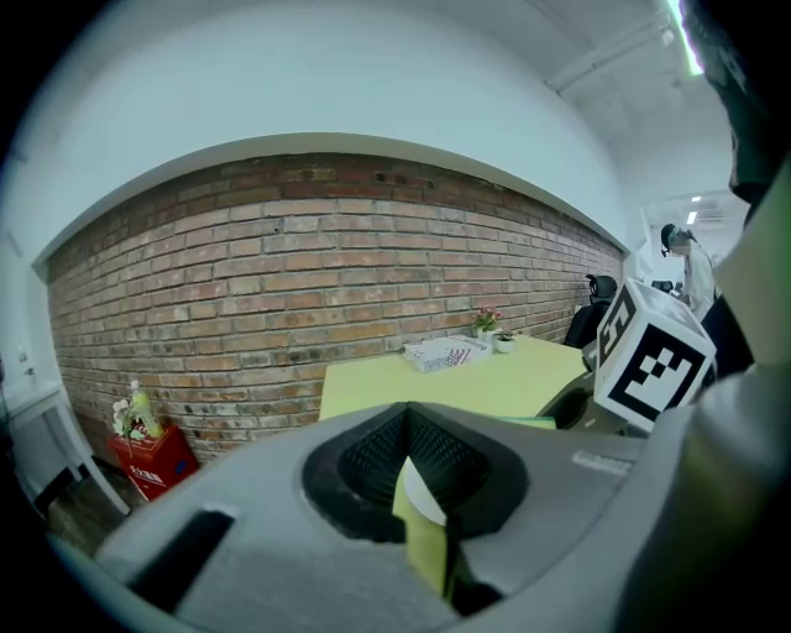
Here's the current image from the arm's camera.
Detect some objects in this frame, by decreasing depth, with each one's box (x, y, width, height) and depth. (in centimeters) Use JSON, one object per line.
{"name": "small potted plant", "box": [472, 308, 31, 36], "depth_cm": 61.8}
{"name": "small potted plant", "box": [494, 333, 21, 21], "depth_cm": 55.7}
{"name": "white patterned box", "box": [404, 335, 87, 37], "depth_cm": 52.4}

